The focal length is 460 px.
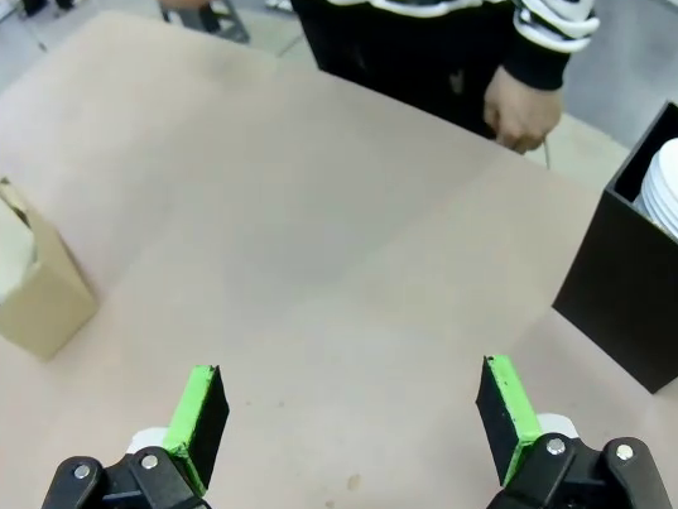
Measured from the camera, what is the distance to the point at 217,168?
0.462m

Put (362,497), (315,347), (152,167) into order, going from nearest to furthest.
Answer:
(362,497) < (315,347) < (152,167)

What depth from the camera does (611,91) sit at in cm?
152.9

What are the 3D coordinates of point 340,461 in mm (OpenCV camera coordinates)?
(2, 142, 294)

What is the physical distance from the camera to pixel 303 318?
356mm

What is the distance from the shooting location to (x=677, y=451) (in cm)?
24.3

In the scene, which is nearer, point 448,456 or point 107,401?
point 448,456

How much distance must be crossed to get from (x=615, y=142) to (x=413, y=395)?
1.524 metres

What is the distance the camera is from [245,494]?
29.1cm

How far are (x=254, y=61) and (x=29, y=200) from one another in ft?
1.162

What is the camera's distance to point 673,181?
0.201 metres

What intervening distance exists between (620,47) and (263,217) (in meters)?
2.045

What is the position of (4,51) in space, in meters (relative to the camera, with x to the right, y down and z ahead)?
(-3.131, -1.926, 3.193)

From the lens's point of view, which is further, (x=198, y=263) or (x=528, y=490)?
(x=198, y=263)

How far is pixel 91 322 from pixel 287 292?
0.197 metres

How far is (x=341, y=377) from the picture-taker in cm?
32.7

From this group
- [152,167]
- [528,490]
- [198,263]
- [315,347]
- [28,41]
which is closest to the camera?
[528,490]

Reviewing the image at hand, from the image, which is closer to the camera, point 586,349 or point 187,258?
point 586,349

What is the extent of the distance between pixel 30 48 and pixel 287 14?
2.474 meters

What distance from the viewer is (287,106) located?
1.618 ft

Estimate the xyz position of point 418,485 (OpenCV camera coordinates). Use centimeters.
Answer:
(5.4, 15.3, 27.6)

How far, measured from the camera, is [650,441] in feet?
0.831

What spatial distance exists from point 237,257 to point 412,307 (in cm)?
15.9
